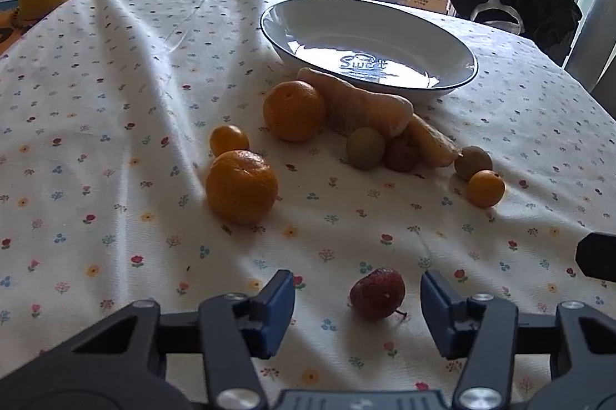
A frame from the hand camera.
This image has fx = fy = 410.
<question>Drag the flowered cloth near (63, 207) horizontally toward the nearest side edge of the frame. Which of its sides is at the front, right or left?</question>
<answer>left</answer>
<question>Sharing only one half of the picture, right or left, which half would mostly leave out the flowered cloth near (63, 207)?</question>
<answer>right</answer>
